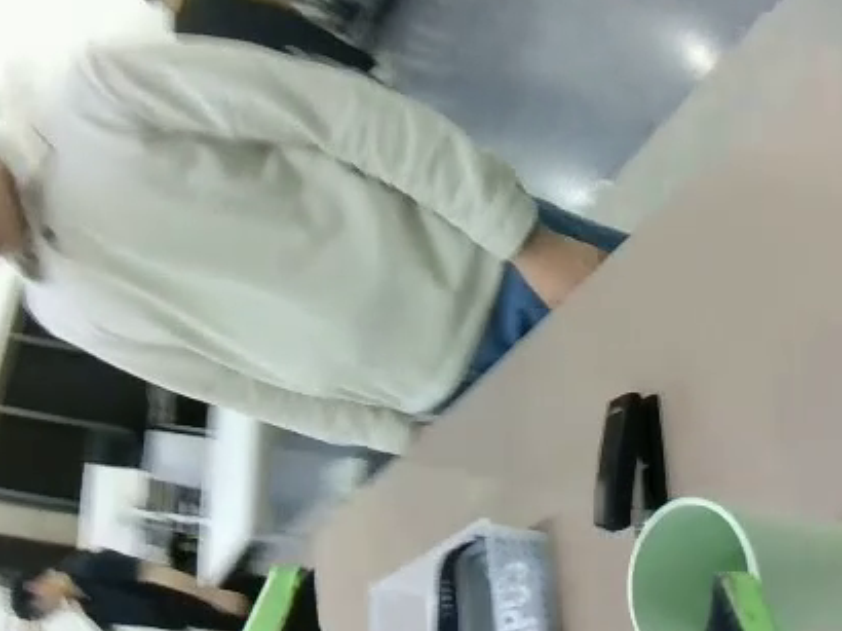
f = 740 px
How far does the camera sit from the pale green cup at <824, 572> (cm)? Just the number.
33.4
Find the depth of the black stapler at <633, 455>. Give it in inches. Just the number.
22.5
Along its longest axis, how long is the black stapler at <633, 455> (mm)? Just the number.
106
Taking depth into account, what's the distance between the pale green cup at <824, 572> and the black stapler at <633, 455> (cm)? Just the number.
24.6
